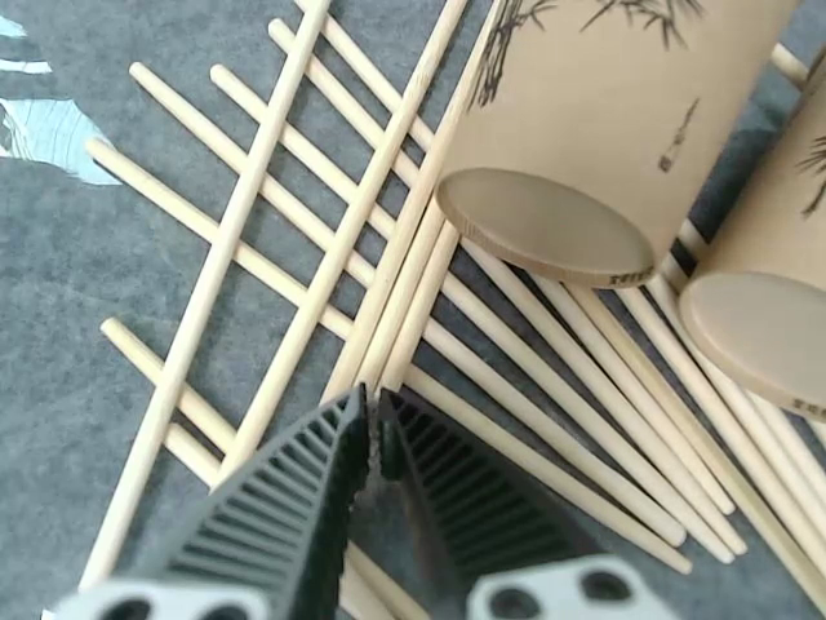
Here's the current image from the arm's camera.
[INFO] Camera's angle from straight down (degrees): 16 degrees
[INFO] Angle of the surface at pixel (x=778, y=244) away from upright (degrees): 20 degrees
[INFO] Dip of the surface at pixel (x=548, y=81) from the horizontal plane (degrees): 40 degrees
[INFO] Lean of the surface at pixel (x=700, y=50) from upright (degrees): 62 degrees
